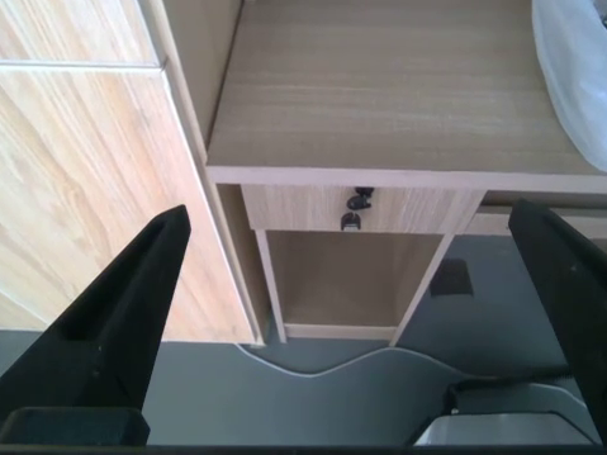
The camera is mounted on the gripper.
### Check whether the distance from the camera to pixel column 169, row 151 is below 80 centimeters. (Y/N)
Y.

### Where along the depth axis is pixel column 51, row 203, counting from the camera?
54.3 centimeters.

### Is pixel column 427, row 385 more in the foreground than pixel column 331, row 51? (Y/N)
N.

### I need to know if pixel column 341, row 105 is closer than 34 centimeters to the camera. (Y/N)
N.

